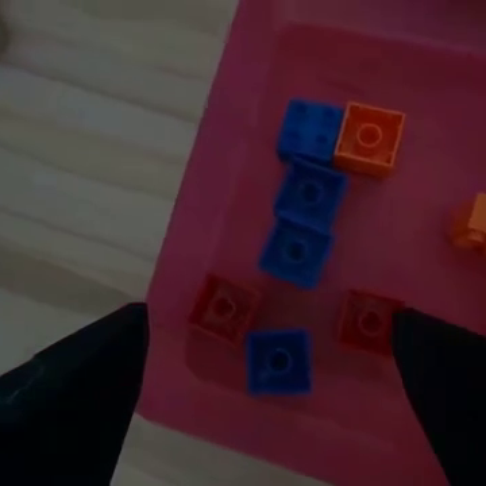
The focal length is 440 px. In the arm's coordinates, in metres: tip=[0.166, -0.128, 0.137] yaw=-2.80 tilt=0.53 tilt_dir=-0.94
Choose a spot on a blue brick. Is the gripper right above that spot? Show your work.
Blue brick: at (278, 348)
Spot straight below the gripper: (294, 313)
Error right in the picture ≈ -0.008 m
Error up in the picture ≈ -0.019 m
Picture right, in the arm's axes = (cos(yaw), sin(yaw)) = (cos(-2.80), sin(-2.80)) = (-0.942, -0.335)
Picture up, in the arm's axes = (-sin(yaw), cos(yaw)) = (0.335, -0.942)
Move = error right × picture right + error up × picture up = -0.008 × (-0.942, -0.335) + (-0.019) × (0.335, -0.942) = (0.001, 0.021) m
Target = tip + move = (0.166, -0.128) + (0.001, 0.021) = (0.167, -0.107) m
Length of the move = √(0.001² + 0.021²) = 0.021 m
Lined up (within 0.02 m)? 0.021 ≥ 0.02, so no
